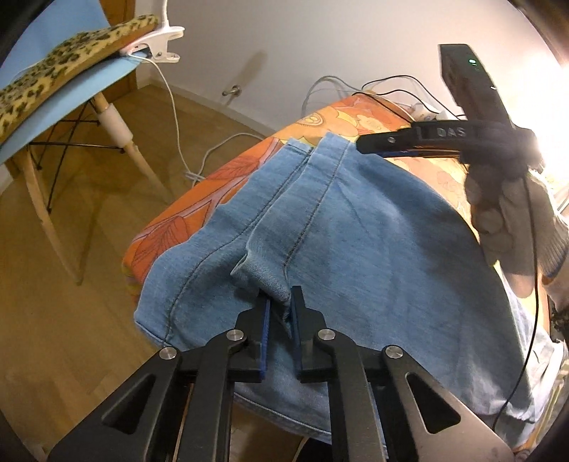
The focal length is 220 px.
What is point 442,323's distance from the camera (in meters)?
0.133

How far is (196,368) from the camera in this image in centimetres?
6.2

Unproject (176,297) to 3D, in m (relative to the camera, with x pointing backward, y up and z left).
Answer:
(-0.116, -0.036, 0.062)

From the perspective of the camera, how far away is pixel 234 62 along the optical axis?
625 mm

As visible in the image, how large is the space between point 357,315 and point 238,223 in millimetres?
101

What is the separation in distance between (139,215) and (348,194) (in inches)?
22.45

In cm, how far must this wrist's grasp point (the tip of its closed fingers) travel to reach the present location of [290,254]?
2.6

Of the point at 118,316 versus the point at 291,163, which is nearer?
the point at 291,163

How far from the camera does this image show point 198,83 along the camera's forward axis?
79.3 centimetres

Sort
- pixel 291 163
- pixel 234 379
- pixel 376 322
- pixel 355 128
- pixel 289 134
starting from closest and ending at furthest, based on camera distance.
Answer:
pixel 234 379 < pixel 376 322 < pixel 291 163 < pixel 289 134 < pixel 355 128

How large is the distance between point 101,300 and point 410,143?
2.160 ft

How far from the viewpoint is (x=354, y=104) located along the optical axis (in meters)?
0.338

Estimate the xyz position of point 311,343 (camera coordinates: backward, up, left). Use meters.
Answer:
(-0.075, -0.040, -0.012)

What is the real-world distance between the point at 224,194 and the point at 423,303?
0.601 feet

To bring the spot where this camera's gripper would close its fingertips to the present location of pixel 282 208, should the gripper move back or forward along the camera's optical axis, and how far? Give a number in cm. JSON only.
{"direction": "forward", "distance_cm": 2.6}

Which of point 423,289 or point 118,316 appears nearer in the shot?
point 423,289

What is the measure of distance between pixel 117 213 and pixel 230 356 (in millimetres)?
653

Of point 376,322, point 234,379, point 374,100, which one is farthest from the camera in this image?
point 374,100

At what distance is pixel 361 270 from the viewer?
14.8cm

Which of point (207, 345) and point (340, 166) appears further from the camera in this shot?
point (340, 166)

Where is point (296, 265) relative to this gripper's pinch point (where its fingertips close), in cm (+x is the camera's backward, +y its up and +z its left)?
(-0.7, 1.6, -1.0)

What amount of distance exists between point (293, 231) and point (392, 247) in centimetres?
8.4

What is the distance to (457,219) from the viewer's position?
0.543ft

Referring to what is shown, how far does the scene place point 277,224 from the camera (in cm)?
14.8

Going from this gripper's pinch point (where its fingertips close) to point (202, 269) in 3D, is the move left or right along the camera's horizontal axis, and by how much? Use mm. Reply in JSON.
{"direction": "left", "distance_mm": 46}

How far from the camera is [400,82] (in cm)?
39.5

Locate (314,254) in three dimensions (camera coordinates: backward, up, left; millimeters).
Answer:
(-145, -12, -22)
